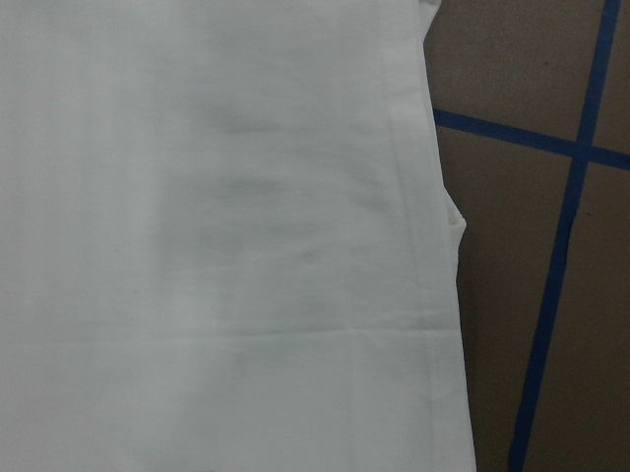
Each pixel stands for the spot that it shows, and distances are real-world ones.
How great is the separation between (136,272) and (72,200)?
0.061 m

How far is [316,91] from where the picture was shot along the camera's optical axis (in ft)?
0.923

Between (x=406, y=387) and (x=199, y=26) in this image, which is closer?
(x=406, y=387)

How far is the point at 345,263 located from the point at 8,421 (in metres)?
0.218

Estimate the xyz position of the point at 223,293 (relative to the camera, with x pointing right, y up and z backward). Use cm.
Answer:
(-5.5, -3.5, -27.0)

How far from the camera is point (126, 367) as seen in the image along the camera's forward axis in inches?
10.42

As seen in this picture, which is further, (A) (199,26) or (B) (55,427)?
(A) (199,26)

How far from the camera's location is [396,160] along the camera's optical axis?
0.277 meters

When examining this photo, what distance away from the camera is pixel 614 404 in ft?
0.884

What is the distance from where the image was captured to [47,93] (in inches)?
11.24

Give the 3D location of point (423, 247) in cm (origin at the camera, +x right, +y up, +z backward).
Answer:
(6.4, -0.8, -27.1)

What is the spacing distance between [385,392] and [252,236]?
0.393ft

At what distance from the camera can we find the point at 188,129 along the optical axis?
28.0cm

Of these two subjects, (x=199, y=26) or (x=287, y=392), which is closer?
(x=287, y=392)

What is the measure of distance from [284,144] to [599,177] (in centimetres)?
19.7

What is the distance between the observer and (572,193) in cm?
28.3

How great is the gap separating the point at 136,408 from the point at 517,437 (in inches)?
8.79

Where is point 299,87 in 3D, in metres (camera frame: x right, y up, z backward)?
(-0.010, 0.091, -0.281)

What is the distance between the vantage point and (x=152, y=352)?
0.872 ft

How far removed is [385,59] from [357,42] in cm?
2.0

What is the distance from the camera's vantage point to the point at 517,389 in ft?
0.891
